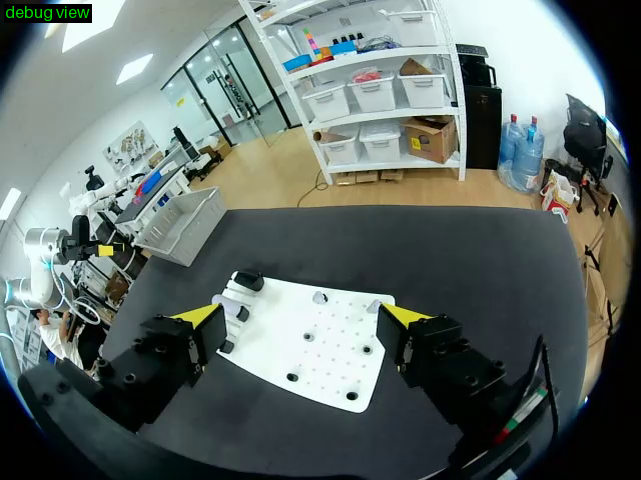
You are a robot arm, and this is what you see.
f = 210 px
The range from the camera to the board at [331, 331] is 0.256 meters.
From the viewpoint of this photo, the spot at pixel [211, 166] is 3.654 meters away.
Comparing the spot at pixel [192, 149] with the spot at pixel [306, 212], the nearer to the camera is the spot at pixel [306, 212].
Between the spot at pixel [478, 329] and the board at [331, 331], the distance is 0.197 meters.
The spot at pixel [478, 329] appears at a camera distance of 0.177 meters.
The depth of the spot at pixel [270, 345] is 0.271 meters.
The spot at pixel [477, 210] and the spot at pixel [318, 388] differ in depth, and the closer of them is the spot at pixel [318, 388].
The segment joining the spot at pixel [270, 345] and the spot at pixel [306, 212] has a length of 0.279 meters.
